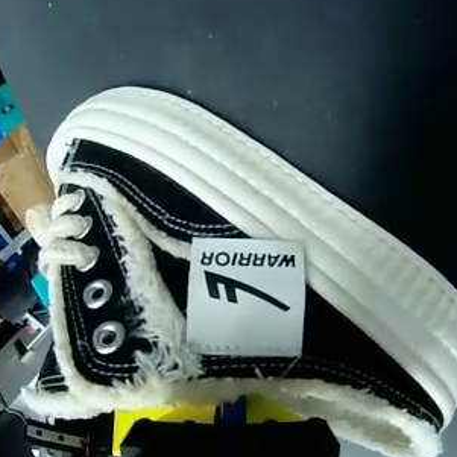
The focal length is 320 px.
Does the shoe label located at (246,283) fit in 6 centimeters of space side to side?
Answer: yep
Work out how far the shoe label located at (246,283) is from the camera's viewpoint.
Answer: Depth: 3.7 inches.
